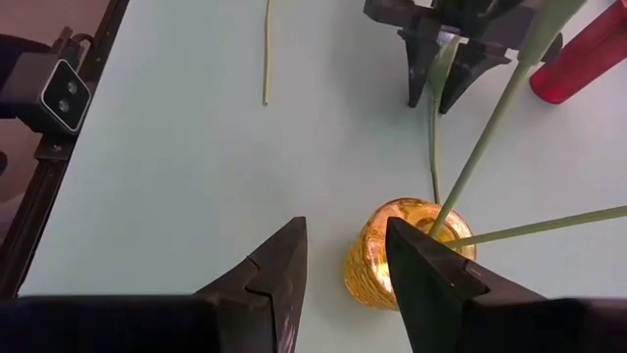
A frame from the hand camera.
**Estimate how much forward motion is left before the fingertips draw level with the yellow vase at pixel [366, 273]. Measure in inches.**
2.5 in in the pointing direction.

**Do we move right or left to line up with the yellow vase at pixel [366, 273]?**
Right for the yellow vase at pixel [366, 273].

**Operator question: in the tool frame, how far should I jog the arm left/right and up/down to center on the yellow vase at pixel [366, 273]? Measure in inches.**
It's 0.7 in right and 2.5 in down.

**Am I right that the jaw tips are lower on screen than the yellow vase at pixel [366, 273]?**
No.

